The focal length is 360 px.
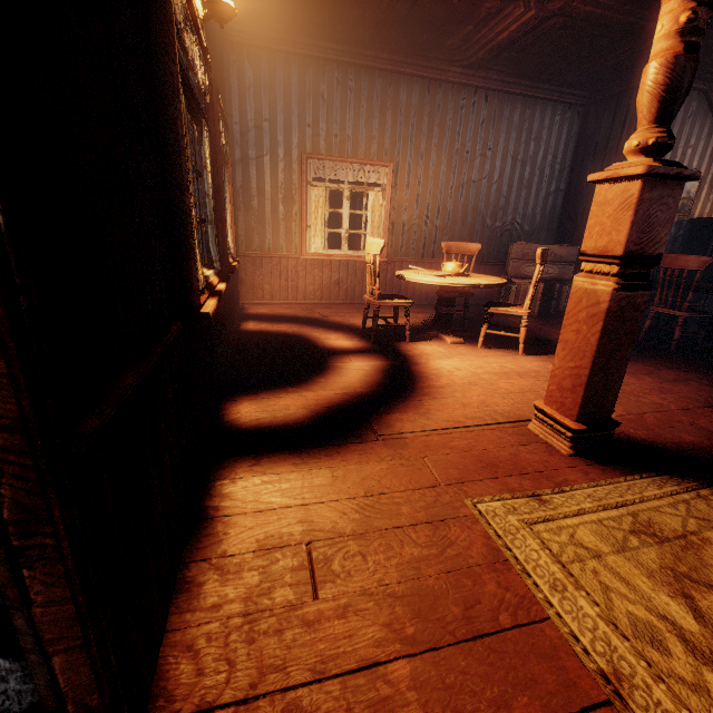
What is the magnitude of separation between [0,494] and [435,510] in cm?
165

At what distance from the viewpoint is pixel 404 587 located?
1.35 metres

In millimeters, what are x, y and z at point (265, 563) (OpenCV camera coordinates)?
(-362, 824, 1421)

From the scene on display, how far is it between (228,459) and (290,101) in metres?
5.75

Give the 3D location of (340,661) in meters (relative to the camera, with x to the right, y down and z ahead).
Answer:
(-0.05, 0.95, 1.11)

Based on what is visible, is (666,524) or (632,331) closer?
(666,524)

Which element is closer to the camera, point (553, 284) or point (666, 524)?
point (666, 524)

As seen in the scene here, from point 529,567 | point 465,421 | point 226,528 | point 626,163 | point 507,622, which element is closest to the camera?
point 507,622

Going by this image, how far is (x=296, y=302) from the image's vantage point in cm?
655

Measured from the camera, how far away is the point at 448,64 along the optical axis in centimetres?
581

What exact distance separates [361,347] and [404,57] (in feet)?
16.1

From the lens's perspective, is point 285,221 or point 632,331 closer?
point 632,331

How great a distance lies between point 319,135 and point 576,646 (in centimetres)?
662

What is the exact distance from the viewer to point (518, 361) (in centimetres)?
400

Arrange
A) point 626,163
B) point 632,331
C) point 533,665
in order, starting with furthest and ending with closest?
point 632,331 > point 626,163 > point 533,665

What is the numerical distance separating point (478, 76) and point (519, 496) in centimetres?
700

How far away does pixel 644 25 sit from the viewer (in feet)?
14.8

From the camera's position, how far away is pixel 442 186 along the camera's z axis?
21.6 feet

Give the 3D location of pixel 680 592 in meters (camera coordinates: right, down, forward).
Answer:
(1.24, 0.90, 1.36)

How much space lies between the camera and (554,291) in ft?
21.3

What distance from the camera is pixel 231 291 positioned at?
448 cm

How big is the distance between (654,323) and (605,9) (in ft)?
15.9

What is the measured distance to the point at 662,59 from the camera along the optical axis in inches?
67.9
